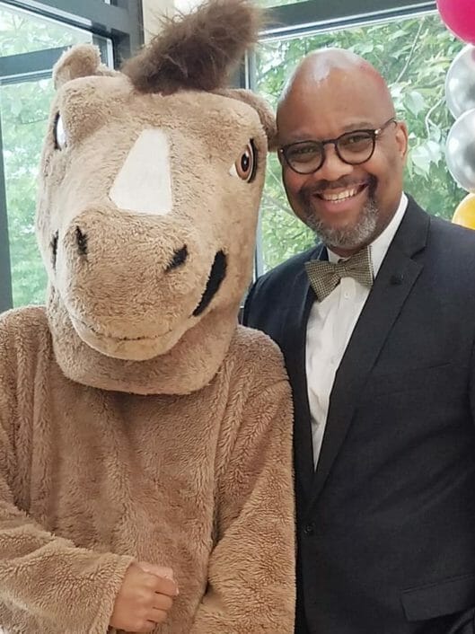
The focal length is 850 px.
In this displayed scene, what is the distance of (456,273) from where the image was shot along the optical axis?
1.44m

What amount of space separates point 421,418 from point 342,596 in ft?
1.09

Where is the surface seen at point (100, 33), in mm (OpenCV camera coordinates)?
(-484, -999, 3014)

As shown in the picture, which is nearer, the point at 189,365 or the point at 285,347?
the point at 189,365

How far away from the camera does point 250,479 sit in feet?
4.37

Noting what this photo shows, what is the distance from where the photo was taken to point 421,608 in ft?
4.54

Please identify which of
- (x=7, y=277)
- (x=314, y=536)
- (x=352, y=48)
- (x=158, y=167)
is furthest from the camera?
(x=352, y=48)

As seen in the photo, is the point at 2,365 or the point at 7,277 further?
the point at 7,277

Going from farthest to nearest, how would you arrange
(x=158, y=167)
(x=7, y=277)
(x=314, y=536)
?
(x=7, y=277) → (x=314, y=536) → (x=158, y=167)

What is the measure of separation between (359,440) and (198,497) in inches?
11.3

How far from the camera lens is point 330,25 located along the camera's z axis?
328cm

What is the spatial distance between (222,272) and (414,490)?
491 millimetres

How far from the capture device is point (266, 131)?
1.43 metres

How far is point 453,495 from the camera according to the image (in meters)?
1.42

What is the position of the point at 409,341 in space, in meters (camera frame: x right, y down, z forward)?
(0.28, 0.04, 1.41)

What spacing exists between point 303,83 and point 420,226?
12.9 inches

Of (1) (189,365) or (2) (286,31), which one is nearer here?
(1) (189,365)

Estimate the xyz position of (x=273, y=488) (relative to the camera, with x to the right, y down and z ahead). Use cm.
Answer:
(6, 27, 132)

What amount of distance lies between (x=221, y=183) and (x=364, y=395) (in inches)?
16.7

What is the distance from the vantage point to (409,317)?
4.67 ft

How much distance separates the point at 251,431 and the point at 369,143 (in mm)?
546

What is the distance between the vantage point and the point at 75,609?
122 centimetres

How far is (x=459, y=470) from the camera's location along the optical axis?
1424 mm
